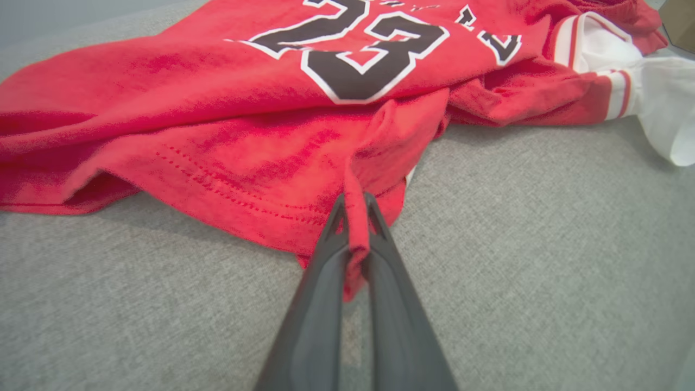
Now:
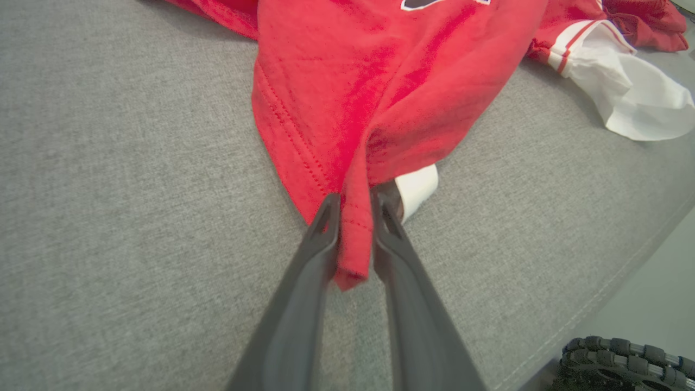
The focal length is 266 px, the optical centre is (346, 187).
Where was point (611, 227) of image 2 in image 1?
out of view
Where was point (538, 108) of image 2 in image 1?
[497, 226]
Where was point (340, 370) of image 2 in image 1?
out of view
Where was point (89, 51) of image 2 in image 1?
out of view
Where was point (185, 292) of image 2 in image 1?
out of view
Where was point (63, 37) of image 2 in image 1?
out of view
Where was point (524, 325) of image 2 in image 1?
out of view
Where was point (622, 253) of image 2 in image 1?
out of view
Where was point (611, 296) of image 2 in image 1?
out of view
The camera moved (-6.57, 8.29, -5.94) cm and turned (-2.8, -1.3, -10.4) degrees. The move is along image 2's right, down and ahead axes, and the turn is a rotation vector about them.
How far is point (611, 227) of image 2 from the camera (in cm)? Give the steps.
In image 1: out of view, so can't triangulate
Depth by eye ≈ 16.4 cm
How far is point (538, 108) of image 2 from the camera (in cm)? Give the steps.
In image 1: (497, 226)
Lens distortion: small
Without the rotation = (497, 226) rotated by (2.8, 1.3, 10.4) degrees = (495, 240)
Parallax in y = 240 - 108 = 132 px
Pixels from centre = 240 - 187 = 53 px
Depth = (focal length * move down - pixels from centre * move ahead) / parallax = (266 * 8.29 - 53 * (-5.94)) / 132 = (2205.14 - (-314.82)) / 132 = 2519.96 / 132 = 19.1 cm
